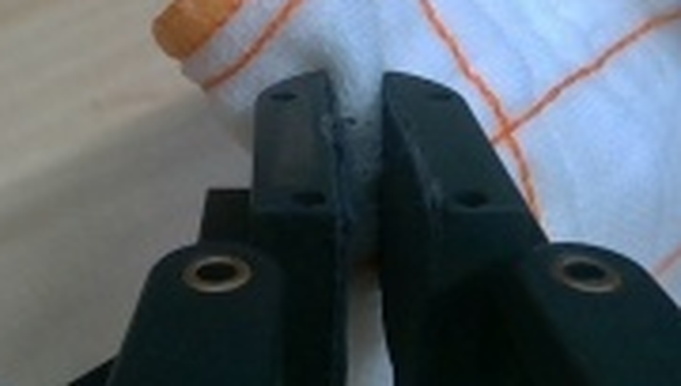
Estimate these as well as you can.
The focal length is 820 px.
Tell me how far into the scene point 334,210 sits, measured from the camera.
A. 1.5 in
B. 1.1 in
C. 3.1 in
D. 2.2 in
C. 3.1 in
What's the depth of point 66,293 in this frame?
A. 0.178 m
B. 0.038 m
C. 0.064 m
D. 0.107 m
A. 0.178 m
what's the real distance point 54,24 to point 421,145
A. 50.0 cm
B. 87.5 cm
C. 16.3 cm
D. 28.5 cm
C. 16.3 cm
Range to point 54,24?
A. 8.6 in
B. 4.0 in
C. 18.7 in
A. 8.6 in
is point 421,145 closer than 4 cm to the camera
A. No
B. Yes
A. No
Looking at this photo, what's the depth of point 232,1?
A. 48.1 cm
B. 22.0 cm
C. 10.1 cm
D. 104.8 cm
C. 10.1 cm
